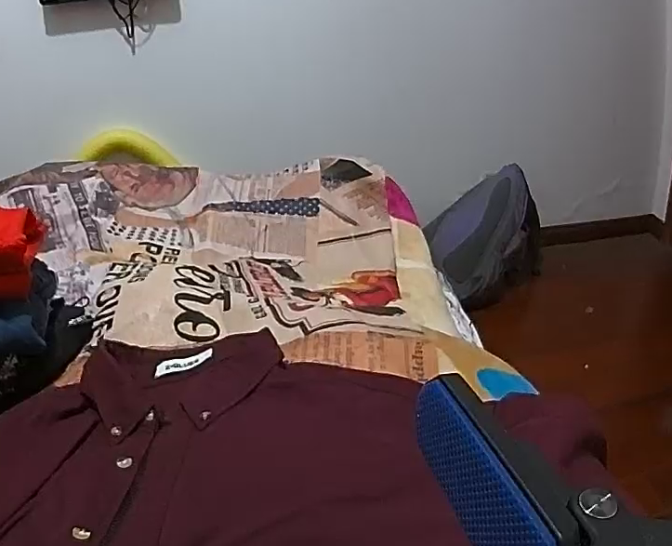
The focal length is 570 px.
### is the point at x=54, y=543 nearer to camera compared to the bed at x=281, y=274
Yes.

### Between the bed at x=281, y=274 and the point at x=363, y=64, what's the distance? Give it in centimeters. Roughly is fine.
108 cm.

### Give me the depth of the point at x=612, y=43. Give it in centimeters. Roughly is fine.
186 cm.

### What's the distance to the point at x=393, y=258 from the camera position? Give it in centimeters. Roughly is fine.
94 cm.

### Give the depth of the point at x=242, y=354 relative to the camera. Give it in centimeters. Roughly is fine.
54 cm.

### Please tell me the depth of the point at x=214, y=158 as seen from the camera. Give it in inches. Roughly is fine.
68 in.

